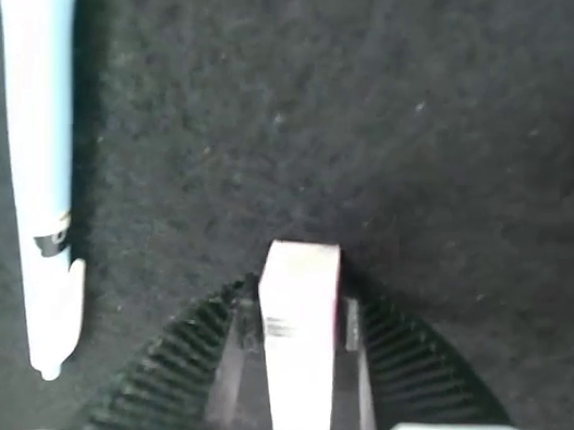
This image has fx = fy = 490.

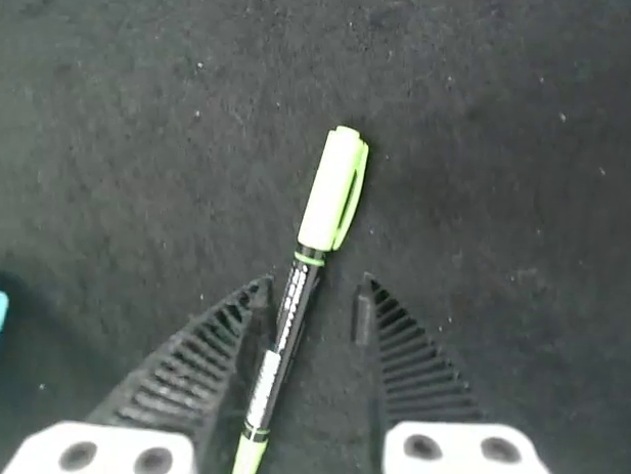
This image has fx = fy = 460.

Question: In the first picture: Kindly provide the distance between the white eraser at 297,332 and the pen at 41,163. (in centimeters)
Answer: roughly 7.0 centimetres

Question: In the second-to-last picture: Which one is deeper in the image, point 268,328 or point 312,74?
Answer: That would be point 268,328.

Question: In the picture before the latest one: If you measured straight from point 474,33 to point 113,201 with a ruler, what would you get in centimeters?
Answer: ~8.8 centimetres

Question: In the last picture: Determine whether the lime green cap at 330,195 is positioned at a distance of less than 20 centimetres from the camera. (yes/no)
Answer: yes

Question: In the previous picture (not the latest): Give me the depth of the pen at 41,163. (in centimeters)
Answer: 11.0 centimetres or so.

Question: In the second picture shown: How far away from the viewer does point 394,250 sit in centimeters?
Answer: Maybe 16.2 centimetres.

